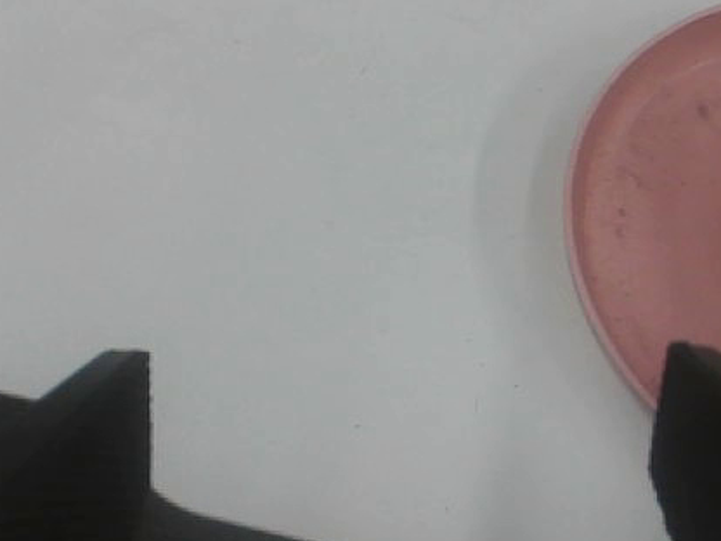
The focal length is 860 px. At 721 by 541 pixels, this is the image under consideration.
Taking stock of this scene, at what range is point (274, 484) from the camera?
0.330 meters

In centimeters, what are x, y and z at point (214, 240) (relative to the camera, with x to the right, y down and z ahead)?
(-6.0, -1.3, 35.9)

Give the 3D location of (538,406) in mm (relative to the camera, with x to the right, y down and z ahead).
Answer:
(67, 51, 332)

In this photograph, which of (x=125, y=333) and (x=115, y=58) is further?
(x=115, y=58)

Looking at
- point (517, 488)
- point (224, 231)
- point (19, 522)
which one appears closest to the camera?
point (19, 522)

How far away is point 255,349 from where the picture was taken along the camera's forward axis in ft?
1.132

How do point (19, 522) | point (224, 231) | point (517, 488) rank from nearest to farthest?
point (19, 522), point (517, 488), point (224, 231)

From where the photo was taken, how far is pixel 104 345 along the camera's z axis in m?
0.350

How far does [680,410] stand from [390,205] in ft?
0.825

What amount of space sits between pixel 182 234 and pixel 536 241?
14.5 centimetres

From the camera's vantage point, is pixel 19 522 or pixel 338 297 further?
pixel 338 297

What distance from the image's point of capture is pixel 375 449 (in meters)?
0.331

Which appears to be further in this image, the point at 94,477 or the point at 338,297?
the point at 338,297

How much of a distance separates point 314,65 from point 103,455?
0.297 metres

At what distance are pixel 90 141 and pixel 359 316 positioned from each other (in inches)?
5.50

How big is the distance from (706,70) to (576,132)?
61mm

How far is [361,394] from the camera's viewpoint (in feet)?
1.107

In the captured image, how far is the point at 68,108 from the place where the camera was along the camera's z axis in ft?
1.248

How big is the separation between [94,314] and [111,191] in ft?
0.172

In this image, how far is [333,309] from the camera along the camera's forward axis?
34.8 cm

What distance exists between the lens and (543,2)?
38.3 centimetres

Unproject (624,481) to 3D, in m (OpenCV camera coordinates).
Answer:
(0.097, 0.076, 0.322)

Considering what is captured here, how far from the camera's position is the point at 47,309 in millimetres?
355
